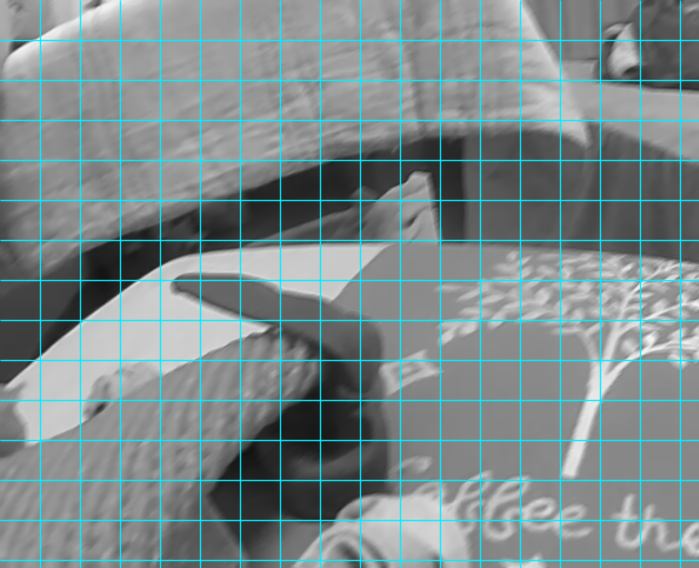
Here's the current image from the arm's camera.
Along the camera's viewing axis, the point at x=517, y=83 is 56.3 cm out.
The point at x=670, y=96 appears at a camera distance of 118.8 cm.
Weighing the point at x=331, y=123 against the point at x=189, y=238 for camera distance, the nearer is the point at x=331, y=123.
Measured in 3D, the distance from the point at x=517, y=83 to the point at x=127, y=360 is 44.1 cm.
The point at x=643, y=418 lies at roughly 20.1 cm from the camera.
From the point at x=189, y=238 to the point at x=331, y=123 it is 196.8 cm.
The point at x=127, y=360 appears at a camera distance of 38.4 cm.
